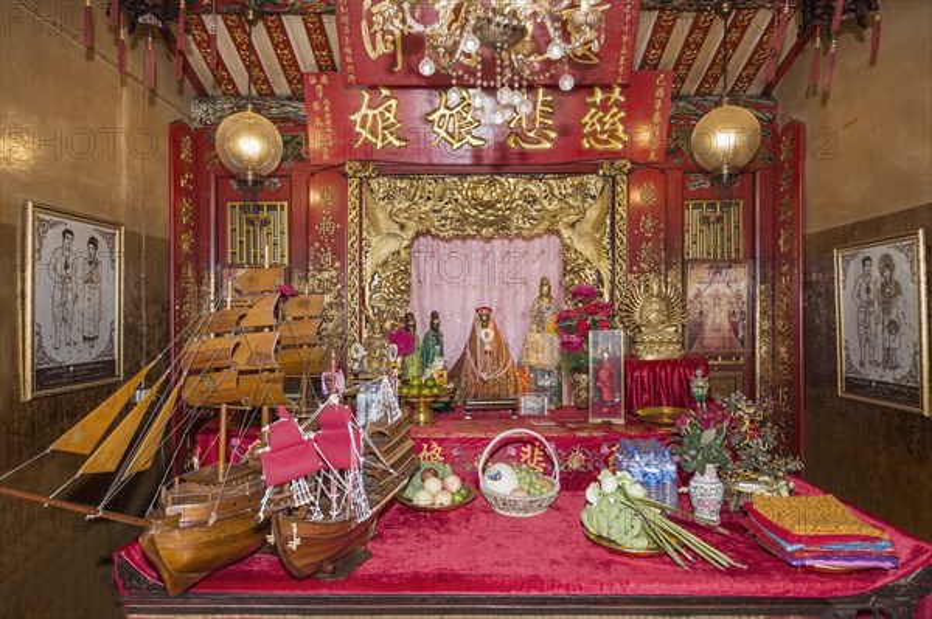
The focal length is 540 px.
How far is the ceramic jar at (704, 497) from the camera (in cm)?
255.5
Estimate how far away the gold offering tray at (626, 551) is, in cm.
222.3
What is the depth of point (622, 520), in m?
2.332
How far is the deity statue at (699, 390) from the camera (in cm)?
397.9
